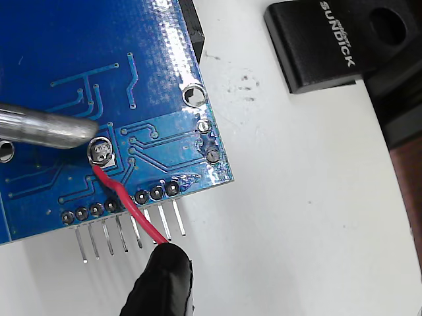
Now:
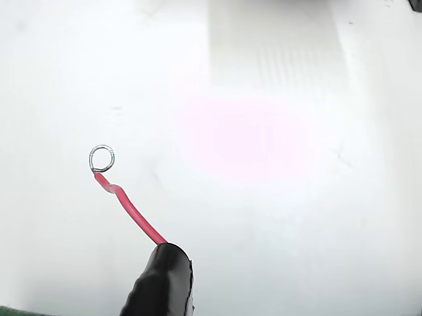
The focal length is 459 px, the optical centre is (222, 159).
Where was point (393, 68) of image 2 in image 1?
[275, 209]
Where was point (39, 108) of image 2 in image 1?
out of view
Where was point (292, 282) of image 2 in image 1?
out of view
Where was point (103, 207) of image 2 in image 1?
out of view
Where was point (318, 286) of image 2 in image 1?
out of view
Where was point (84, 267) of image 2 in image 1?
out of view
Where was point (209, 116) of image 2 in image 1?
out of view
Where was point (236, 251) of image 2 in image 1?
out of view
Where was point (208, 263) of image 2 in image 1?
out of view
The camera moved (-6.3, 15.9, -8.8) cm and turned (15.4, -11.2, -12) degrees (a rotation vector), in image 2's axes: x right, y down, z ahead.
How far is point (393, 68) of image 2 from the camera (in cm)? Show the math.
Match in image 1: (275, 209)
Lens distortion: too large to triangulate
Estimated depth ≈ 29.5 cm
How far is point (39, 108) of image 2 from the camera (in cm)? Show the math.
Match in image 1: out of view, so can't triangulate
Estimated depth ≈ 26.6 cm
